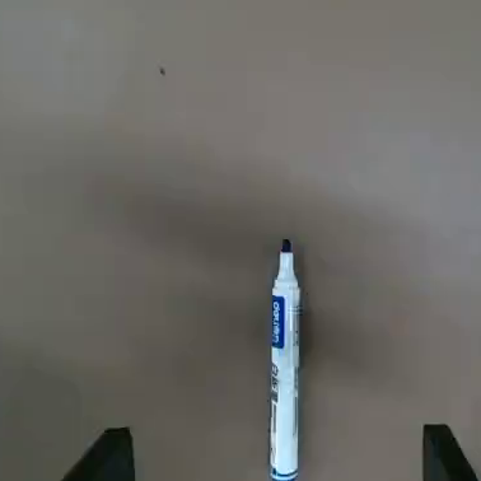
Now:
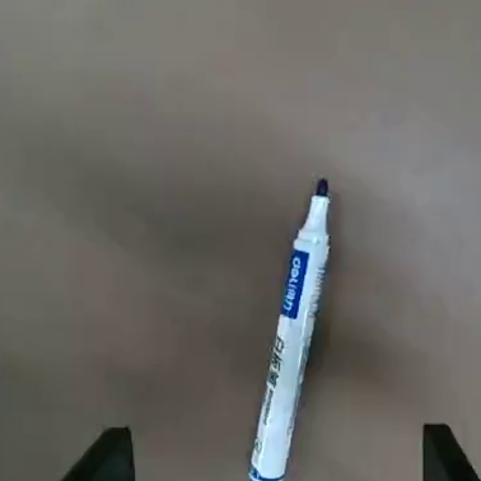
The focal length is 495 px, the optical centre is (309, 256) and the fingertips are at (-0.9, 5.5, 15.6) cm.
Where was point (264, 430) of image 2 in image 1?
[275, 437]
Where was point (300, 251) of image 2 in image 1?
[278, 296]
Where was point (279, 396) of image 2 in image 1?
[281, 410]
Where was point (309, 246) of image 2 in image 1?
[284, 292]
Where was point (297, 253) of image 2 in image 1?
[275, 298]
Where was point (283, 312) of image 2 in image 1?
[272, 344]
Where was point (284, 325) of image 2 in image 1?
[275, 354]
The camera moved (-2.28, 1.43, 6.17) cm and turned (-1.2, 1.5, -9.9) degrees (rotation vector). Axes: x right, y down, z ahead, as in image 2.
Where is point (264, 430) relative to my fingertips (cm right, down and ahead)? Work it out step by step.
Same point in image 1: (275, 437)
Lens distortion: small
With the camera's turn undone = (275, 437) rotated by (1.2, -1.5, 9.9) degrees = (233, 416)
Parallax in x = 233 - 264 = -31 px
Pixels from centre = 233 - 309 = -76 px
Depth = (focal length · move right - pixels from centre · move ahead) / parallax = (495 · (-2.28) - (-76) · 6.17) / (-31) = (-1128.6 - (-468.92)) / (-31) = -659.68 / (-31) = 21.3 cm
Right of the camera = (x - centre x) · depth / focal length = (264 - 309) · 21.3 / 495 = -1.9 cm
Down from the camera = (y - centre y) · depth / focal length = (430 - 256) · 21.3 / 495 = 7.5 cm
Offset = (right, down, depth) - fingertips = (-1.9, 7.5, 21.3) - (-0.9, 5.5, 15.6) = (-1.0, 2.0, 5.7) cm
Between the fingers? no
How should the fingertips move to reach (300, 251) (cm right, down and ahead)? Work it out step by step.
Same point in image 1: (278, 296)
Lens distortion: small
With the camera's turn undone = (278, 296) rotated by (1.2, -1.5, 9.9) degrees = (260, 279)
Parallax in x = 260 - 300 = -40 px
Pixels from centre = 260 - 309 = -49 px
Depth = (focal length · move right - pixels from centre · move ahead) / parallax = (495 · (-2.28) - (-49) · 6.17) / (-40) = (-1128.6 - (-302.33)) / (-40) = -826.27 / (-40) = 20.7 cm
Right of the camera = (x - centre x) · depth / focal length = (300 - 309) · 20.7 / 495 = -0.4 cm
Down from the camera = (y - centre y) · depth / focal length = (251 - 256) · 20.7 / 495 = -0.2 cm
Offset = (right, down, depth) - fingertips = (-0.4, -0.2, 20.7) - (-0.9, 5.5, 15.6) = (0.5, -5.7, 5.1) cm
Between the fingers? no
